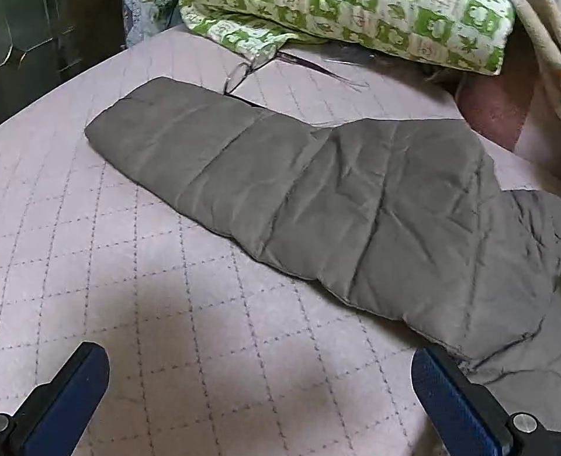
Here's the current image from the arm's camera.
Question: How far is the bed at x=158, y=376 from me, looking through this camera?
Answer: 18.1 cm

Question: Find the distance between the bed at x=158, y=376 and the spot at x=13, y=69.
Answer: 80.5 cm

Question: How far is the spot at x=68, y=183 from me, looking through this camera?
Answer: 28.5 cm

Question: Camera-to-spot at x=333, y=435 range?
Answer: 16.7 cm

